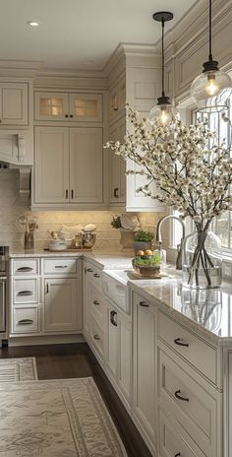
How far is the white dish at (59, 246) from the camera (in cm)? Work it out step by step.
Edge pixels: (48, 246), (67, 246)
Real size ≈ 19.3 cm
Size in the image = 67 - 48 = 19 px
Focal length ≈ 530 px
Distance from the camera = focal length · real size / size in the image = 530 · 19.3 / 19 = 538.4 cm
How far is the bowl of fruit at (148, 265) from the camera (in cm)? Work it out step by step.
Edge pixels: (132, 263), (161, 263)
Real size ≈ 18.7 cm
Size in the image = 161 - 132 = 29 px
Distance from the camera = focal length · real size / size in the image = 530 · 18.7 / 29 = 341.8 cm
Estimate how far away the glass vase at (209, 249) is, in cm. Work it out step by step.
Edge pixels: (195, 232), (195, 288)
Real size ≈ 29.3 cm
Size in the image = 288 - 232 = 56 px
Distance from the camera = focal length · real size / size in the image = 530 · 29.3 / 56 = 277.3 cm
